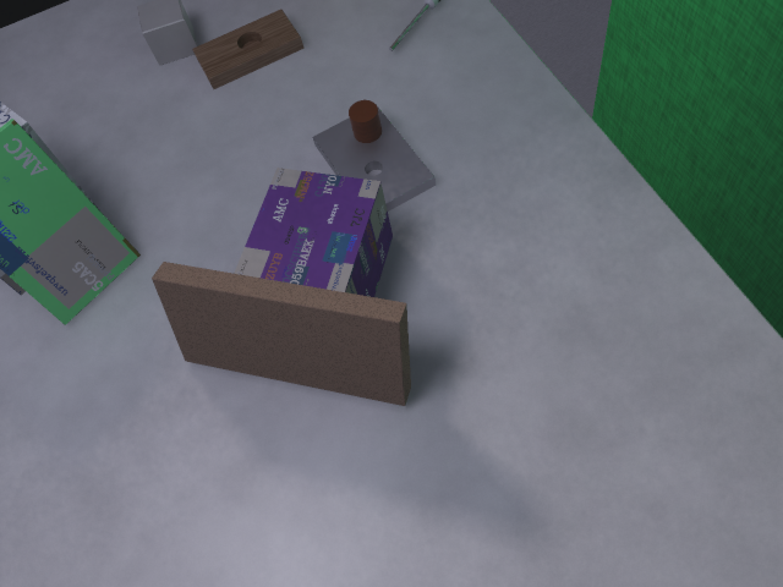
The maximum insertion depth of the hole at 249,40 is 1.0cm.
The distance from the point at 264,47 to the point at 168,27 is 8.4cm.
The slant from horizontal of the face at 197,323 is 74 degrees.
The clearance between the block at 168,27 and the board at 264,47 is 0.6cm.
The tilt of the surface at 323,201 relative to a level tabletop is 0 degrees.
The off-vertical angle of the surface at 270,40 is 90 degrees.
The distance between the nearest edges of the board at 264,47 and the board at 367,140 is 10.6cm.
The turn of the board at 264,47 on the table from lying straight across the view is 27 degrees.
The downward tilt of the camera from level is 60 degrees.
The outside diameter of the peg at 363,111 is 2.3cm.
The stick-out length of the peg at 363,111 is 2.4cm.
